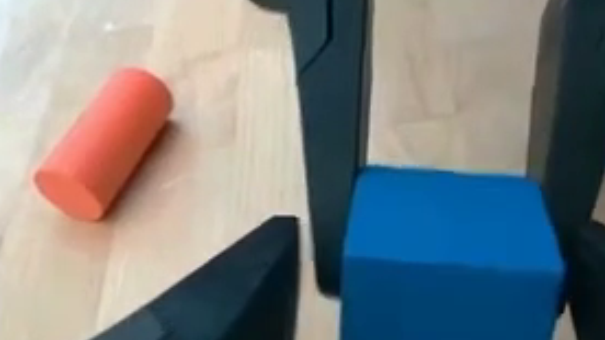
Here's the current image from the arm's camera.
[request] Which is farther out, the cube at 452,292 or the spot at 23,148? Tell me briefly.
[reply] Looks like the spot at 23,148.
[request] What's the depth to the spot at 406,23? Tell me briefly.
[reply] Approximately 0.330 m.
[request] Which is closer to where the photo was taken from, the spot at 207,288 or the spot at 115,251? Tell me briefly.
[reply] Should be the spot at 207,288.
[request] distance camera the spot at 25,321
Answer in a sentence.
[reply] It's 0.265 m away.
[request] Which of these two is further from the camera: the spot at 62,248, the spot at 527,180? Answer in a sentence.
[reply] The spot at 62,248 is farther.
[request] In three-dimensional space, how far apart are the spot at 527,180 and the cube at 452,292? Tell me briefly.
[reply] Roughly 0.028 m.
